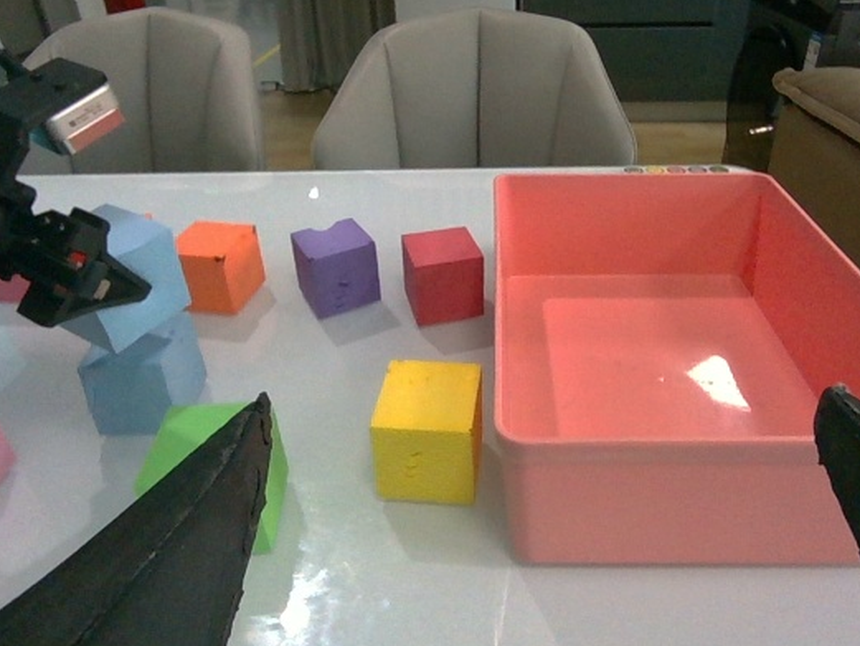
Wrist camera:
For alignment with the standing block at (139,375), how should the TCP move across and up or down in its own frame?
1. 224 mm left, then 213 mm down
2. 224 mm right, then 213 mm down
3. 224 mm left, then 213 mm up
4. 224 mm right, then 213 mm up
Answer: 1
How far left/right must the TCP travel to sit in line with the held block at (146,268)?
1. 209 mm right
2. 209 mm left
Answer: 2
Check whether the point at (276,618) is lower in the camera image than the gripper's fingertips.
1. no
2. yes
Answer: 2
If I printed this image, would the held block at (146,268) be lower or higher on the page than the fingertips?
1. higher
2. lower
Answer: 1
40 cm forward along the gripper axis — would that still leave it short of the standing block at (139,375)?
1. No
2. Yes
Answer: 1
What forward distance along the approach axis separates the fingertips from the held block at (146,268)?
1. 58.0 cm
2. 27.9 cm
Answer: 2
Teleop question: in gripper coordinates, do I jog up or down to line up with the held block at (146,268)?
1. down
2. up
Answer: 1
